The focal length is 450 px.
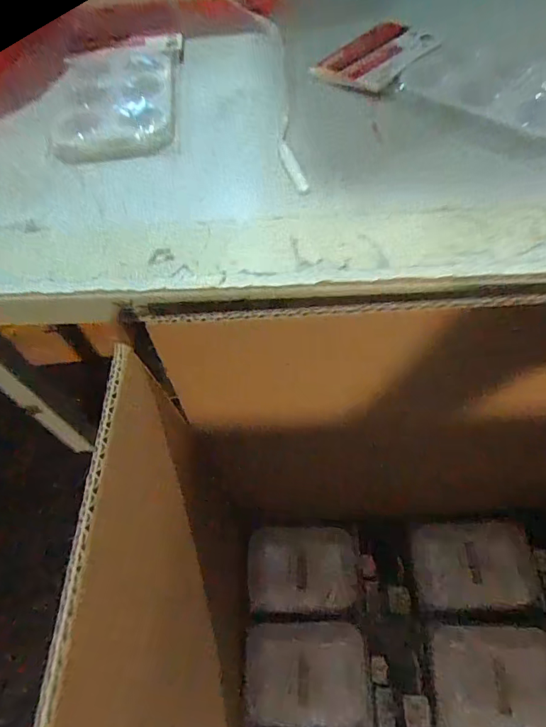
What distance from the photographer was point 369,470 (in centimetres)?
55.7

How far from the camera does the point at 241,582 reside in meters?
0.521

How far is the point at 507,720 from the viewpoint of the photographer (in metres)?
0.445

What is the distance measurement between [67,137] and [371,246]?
233 mm

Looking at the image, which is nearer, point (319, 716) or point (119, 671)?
point (319, 716)

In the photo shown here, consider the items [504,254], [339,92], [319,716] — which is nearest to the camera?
[504,254]

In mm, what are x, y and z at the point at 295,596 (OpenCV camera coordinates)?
(25, 262, 507)

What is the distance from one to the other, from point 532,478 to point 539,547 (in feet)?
0.251

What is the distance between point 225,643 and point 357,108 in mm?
524

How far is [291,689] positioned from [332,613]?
0.271 feet

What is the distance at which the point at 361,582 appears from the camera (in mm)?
515

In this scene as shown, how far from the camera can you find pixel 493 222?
0.842ft

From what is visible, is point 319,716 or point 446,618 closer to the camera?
point 319,716

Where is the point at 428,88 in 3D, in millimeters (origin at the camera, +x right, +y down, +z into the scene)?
(111, -195, 321)

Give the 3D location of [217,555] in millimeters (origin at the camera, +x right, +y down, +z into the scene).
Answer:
(-65, 225, 528)

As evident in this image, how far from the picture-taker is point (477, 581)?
510 millimetres

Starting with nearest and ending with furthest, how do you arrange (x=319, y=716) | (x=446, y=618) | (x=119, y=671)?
(x=319, y=716), (x=446, y=618), (x=119, y=671)

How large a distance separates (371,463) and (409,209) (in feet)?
1.180

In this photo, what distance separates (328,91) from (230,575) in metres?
0.495

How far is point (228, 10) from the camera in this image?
434 millimetres

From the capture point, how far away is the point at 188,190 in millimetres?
295

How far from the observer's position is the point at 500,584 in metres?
0.507

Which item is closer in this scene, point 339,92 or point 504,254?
point 504,254
